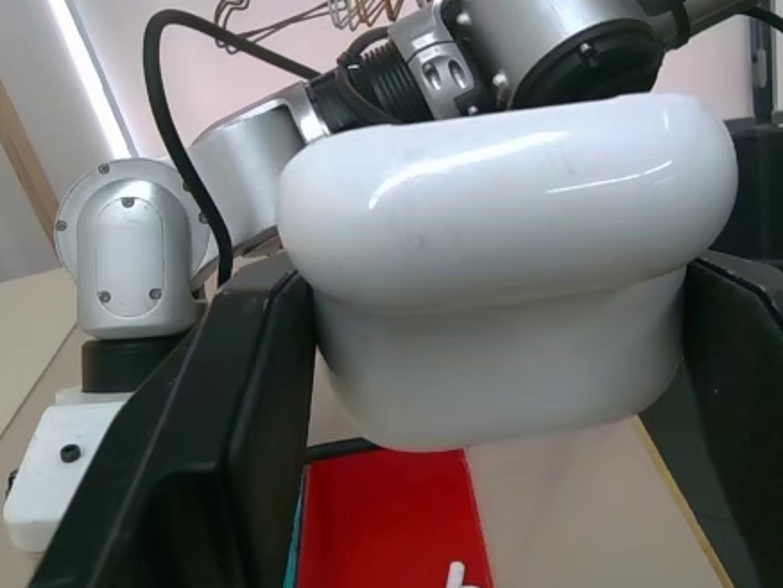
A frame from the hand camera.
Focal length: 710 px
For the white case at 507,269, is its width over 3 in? no
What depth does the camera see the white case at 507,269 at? 7.9 cm
